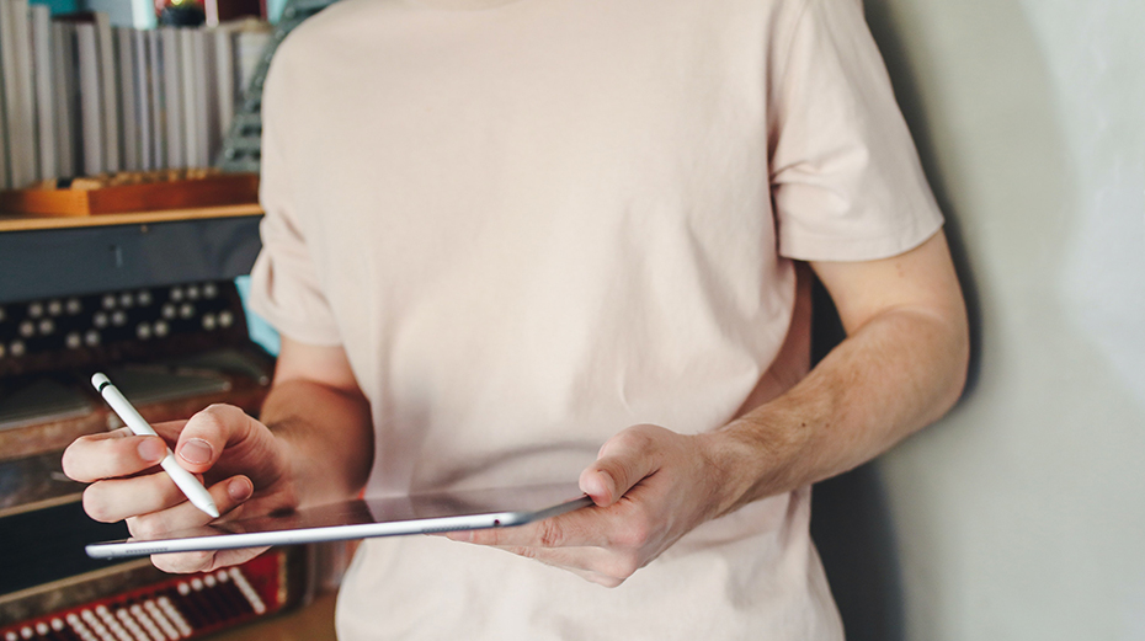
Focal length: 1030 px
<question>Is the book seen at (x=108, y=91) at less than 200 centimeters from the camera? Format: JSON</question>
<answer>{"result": true}</answer>
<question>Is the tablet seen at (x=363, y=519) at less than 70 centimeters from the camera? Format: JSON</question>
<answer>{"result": true}</answer>
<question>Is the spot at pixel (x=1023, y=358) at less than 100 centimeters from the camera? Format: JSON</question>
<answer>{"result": true}</answer>
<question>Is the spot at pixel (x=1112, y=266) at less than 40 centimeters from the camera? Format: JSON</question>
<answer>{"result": false}</answer>
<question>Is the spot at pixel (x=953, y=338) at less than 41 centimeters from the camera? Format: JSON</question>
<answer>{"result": false}</answer>
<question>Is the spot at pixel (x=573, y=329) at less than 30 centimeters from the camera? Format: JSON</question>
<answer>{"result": false}</answer>
